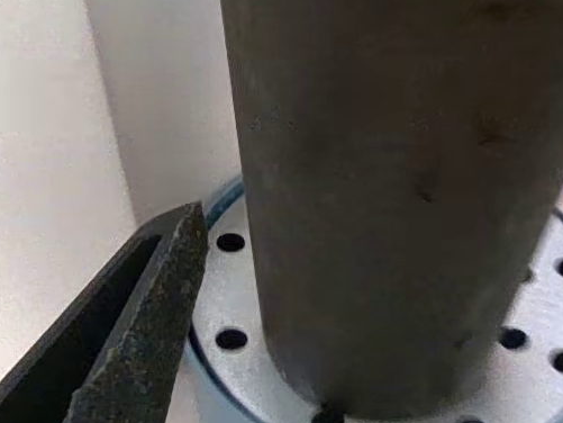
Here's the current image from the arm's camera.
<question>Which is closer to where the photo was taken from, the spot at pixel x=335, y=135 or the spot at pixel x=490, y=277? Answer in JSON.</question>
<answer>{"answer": "spot at pixel x=335, y=135"}</answer>
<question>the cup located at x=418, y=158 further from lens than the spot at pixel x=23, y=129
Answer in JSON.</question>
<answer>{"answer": false}</answer>
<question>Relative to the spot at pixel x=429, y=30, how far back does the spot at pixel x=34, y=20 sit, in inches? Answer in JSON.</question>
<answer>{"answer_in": 2.2}</answer>
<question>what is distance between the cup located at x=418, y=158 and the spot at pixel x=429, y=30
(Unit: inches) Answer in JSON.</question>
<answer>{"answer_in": 1.0}</answer>
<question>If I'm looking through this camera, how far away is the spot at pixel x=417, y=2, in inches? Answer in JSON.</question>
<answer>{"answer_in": 4.2}</answer>
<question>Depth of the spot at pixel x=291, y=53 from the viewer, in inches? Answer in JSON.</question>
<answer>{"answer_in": 4.9}</answer>
